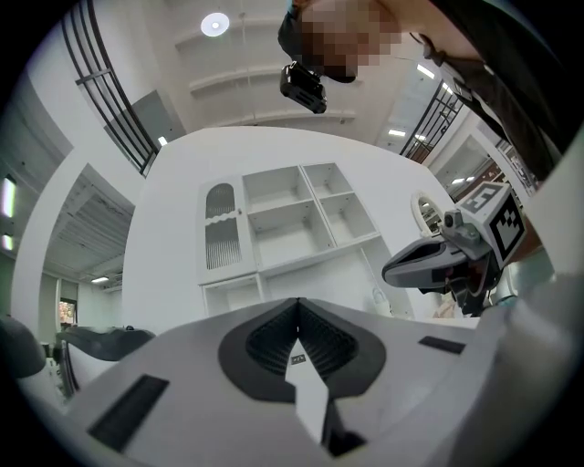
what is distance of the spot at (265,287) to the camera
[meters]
0.69
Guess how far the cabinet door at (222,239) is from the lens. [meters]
0.65
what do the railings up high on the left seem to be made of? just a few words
dark painted metal
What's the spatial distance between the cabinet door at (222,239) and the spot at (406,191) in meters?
1.75
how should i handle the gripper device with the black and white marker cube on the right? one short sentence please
hold it by its body and avoid smudging or covering the printed marker.
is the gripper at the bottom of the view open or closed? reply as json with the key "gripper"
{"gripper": "closed"}
